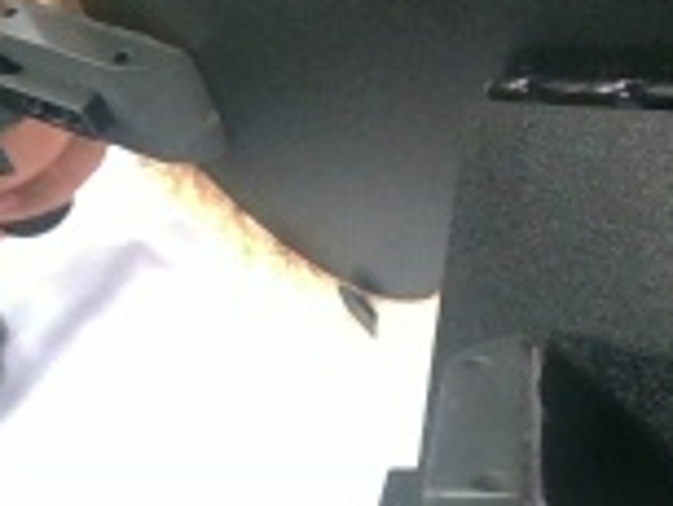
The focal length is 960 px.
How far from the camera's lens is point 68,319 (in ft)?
1.093

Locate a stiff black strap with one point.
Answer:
(591, 226)

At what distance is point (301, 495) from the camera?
20.8 centimetres

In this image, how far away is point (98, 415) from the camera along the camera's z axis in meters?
0.284

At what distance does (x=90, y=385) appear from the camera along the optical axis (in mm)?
298

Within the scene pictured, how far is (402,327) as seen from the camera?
219 millimetres

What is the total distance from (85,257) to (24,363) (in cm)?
4.2

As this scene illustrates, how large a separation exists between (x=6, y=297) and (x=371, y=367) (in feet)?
0.663

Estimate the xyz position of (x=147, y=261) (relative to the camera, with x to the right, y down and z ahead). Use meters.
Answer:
(-0.058, 0.004, 0.323)

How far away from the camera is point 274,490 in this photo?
0.214 m

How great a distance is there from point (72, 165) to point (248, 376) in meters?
0.075

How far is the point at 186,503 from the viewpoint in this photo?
0.233 metres

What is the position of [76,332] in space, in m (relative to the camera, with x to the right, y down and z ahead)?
(-0.080, 0.026, 0.323)

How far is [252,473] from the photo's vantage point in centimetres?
22.3
